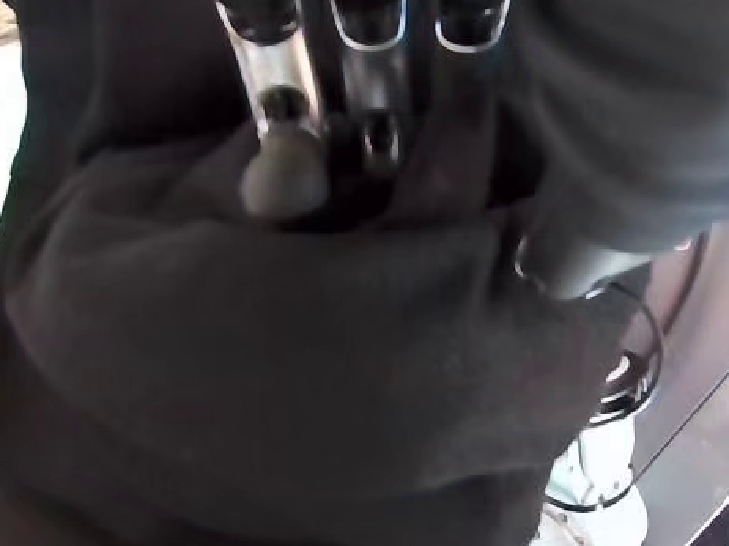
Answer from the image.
Check whether point (x=496, y=293) lies at a greater depth than point (x=117, y=14). (yes/no) -> No
Say how much deeper point (x=93, y=236) sits than point (x=344, y=0). (in centimetres) Round it. Number only. -> 2
Any idea how far point (x=344, y=0) is from point (x=93, y=236) (centimetres)? Round it. Number only. -> 8
